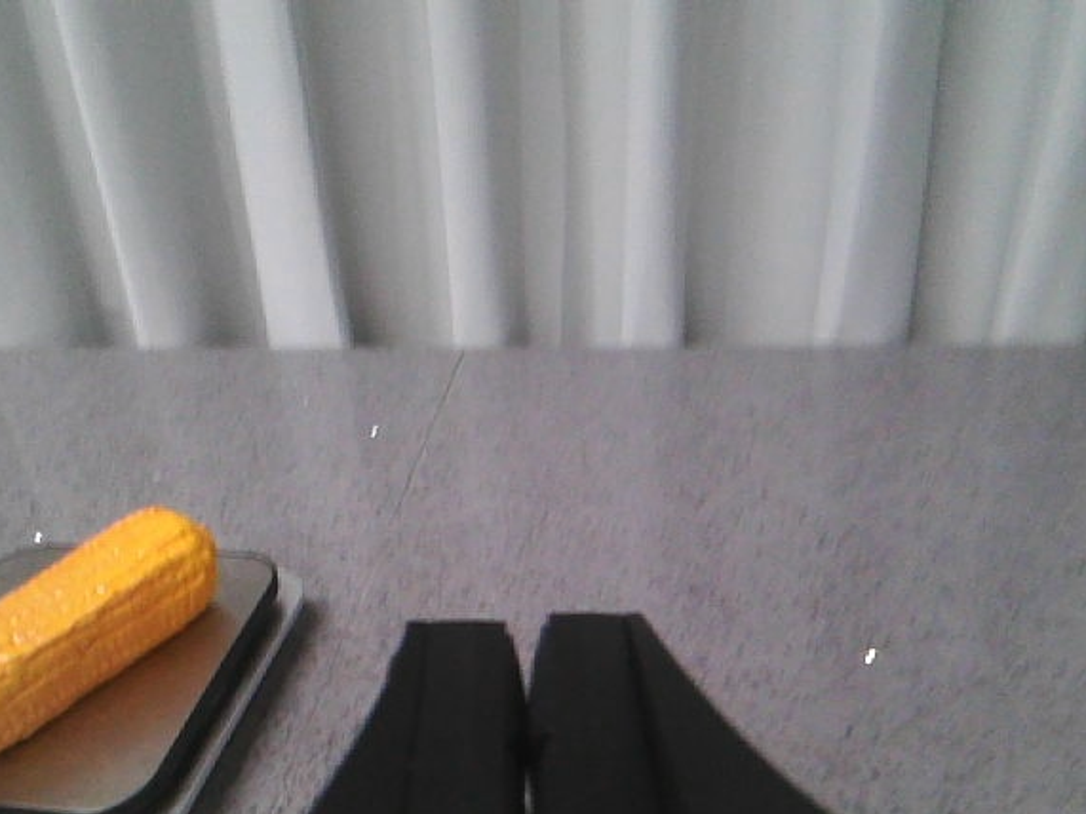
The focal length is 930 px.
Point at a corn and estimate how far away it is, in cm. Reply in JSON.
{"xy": [67, 628], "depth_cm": 33.1}
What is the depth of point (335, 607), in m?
0.45
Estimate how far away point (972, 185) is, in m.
0.64
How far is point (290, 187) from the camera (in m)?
0.68
